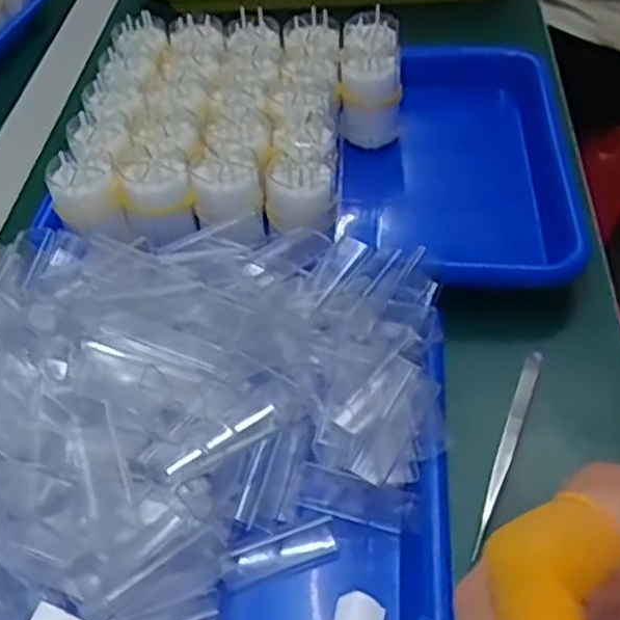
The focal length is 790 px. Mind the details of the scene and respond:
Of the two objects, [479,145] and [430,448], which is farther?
[479,145]

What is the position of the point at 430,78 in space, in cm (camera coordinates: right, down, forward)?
(9.6, -18.4, 63.6)

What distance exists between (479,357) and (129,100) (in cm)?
28.3

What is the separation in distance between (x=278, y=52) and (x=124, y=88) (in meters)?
0.116

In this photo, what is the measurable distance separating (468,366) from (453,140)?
0.225 m

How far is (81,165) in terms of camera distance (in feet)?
1.542

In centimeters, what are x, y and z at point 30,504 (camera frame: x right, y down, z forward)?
(-12.2, 8.5, 34.2)

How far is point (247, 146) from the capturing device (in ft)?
1.580

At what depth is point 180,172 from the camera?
469 mm

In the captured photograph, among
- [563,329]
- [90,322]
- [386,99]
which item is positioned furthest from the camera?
[386,99]

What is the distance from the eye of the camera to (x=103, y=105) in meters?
0.523

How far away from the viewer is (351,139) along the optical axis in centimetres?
58.1

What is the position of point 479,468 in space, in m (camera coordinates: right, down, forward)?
(0.090, 0.084, 0.415)

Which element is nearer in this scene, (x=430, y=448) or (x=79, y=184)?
(x=430, y=448)

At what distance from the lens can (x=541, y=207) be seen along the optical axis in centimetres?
52.0

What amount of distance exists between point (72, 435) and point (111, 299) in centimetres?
6.8

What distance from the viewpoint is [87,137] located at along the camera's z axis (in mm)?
493

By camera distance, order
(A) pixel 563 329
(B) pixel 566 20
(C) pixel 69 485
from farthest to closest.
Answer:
(B) pixel 566 20
(A) pixel 563 329
(C) pixel 69 485

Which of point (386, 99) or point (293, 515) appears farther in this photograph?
point (386, 99)

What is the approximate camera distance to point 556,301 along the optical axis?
1.496ft

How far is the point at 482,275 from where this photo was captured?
46.1cm

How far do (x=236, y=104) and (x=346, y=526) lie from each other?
28.8cm

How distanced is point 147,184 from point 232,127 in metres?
0.071
